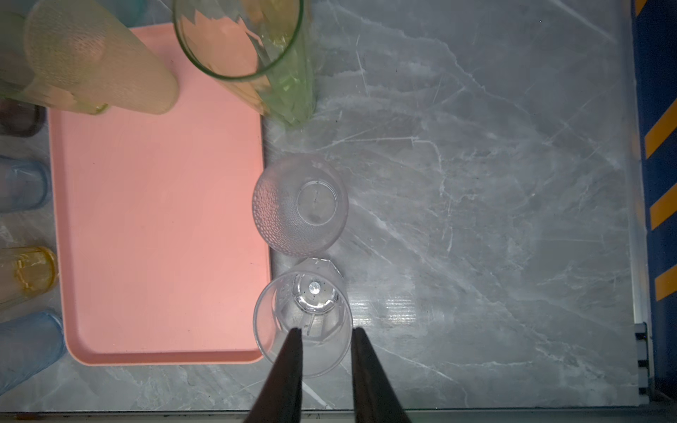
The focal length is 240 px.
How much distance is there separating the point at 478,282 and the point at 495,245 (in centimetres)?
4.3

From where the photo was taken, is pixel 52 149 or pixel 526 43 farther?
pixel 52 149

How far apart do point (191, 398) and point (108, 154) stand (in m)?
0.307

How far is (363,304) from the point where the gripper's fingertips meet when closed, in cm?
19.9

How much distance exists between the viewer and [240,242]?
28.9 centimetres

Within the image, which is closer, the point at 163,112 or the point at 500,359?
the point at 500,359

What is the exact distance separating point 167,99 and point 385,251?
30.5 cm

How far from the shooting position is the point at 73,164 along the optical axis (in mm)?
305

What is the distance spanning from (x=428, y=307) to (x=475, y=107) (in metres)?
0.221

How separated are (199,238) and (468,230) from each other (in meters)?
0.322

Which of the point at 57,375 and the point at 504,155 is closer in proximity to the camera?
the point at 504,155

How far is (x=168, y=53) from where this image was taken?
0.959 feet

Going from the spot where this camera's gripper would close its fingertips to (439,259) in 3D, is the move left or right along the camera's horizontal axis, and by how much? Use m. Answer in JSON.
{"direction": "right", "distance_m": 0.125}

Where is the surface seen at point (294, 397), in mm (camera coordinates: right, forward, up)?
(-11, 72, -54)

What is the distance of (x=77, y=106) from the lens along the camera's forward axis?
0.889 ft

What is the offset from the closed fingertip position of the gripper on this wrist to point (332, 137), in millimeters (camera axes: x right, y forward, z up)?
(1, 187, 127)

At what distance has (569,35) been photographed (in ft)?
0.855

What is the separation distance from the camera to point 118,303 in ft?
0.996

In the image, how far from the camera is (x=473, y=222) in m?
0.271

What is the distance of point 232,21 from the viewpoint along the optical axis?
179 millimetres

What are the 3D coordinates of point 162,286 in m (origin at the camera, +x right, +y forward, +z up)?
(-0.213, 0.298, -0.094)

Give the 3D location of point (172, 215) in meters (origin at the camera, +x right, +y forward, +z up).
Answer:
(-0.198, 0.296, -0.011)

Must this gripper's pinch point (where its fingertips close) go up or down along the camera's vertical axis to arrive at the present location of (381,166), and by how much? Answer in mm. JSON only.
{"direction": "up", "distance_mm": 95}

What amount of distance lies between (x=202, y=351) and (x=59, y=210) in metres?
0.246

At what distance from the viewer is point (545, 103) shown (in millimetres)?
263
